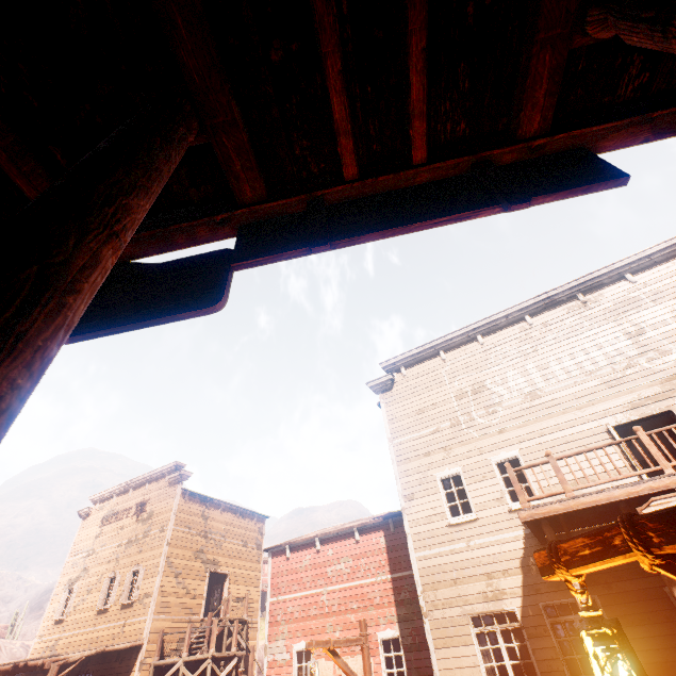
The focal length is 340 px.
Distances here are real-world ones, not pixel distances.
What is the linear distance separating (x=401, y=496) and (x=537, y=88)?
13.2m

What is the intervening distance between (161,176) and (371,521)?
1691 cm

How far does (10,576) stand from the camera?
74826 millimetres

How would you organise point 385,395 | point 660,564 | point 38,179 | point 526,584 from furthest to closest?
point 385,395 → point 526,584 → point 38,179 → point 660,564

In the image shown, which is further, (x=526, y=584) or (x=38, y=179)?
(x=526, y=584)

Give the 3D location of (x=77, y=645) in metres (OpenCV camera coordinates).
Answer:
(-13.80, 16.27, 18.05)

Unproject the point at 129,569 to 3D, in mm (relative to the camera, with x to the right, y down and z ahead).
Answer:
(-11758, 13011, 19215)

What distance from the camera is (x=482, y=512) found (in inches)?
436

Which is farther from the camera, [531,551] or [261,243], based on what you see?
[531,551]

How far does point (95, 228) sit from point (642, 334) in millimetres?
15330

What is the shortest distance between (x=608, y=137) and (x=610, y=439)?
11.8 metres

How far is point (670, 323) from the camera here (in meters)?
11.3

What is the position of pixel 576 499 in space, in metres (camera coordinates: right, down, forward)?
(5.22, 3.54, 7.47)

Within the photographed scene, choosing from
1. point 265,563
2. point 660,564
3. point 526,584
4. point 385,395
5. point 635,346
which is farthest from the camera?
point 265,563

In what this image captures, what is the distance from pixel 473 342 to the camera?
14821mm

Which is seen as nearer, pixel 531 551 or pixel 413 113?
pixel 413 113

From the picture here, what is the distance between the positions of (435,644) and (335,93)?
13.3 m

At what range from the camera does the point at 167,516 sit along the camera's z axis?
787 inches

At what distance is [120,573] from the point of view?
63.6ft

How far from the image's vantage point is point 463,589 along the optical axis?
10.2 metres

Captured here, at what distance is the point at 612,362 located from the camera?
455 inches

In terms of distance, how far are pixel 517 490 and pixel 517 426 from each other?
4289mm

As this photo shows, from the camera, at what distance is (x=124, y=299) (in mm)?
1781
